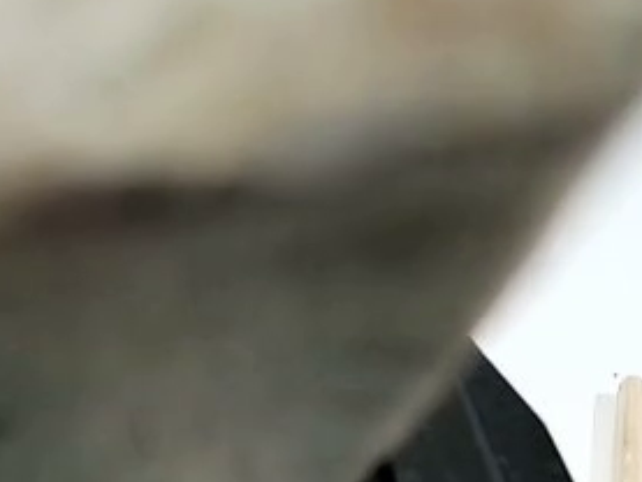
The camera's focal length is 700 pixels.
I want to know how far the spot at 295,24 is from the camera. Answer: approx. 3.6 cm
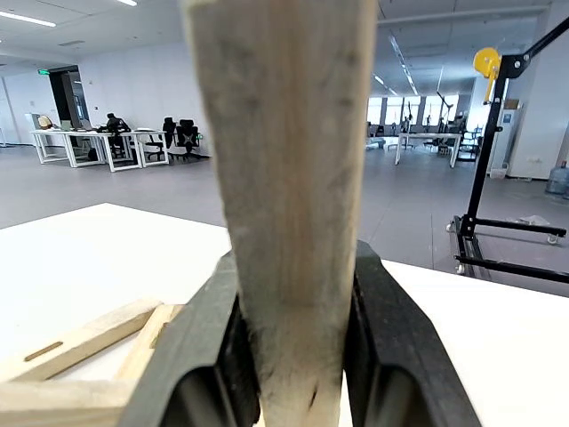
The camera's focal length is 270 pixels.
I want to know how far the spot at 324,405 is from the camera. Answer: approx. 7.2 cm
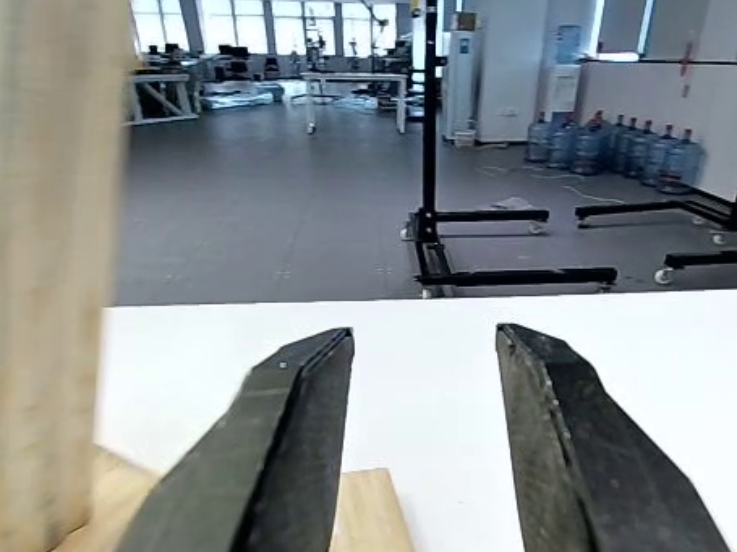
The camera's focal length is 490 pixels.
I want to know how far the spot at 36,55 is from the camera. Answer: approx. 14.0 cm
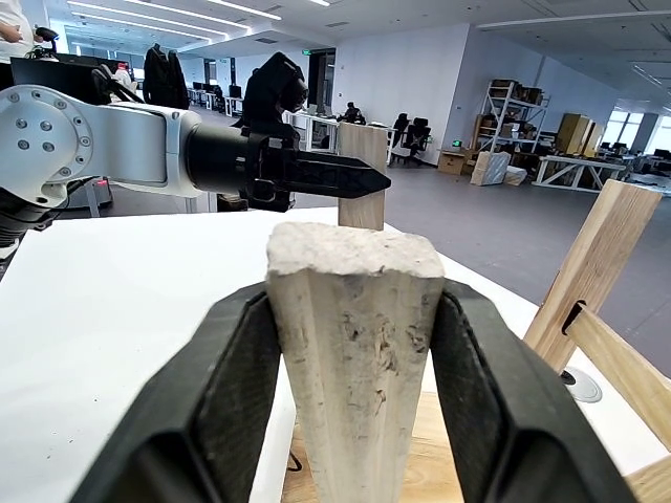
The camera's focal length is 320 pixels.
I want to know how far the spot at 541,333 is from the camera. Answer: approx. 24.9 cm
